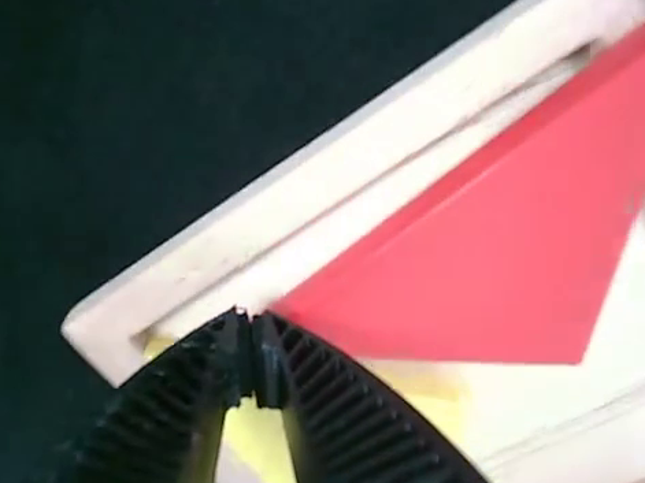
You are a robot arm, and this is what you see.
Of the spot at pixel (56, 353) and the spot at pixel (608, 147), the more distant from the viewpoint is the spot at pixel (56, 353).
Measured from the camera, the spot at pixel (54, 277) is 4.9 in away.
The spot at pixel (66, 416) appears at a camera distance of 5.6 in.
